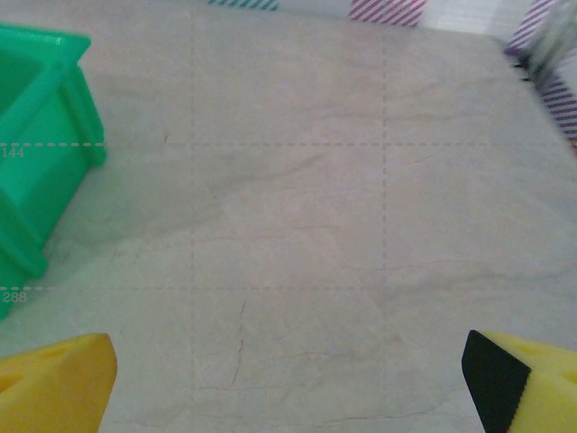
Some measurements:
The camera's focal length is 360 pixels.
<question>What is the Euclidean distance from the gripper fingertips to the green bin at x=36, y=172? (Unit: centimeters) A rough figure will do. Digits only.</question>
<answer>18</answer>
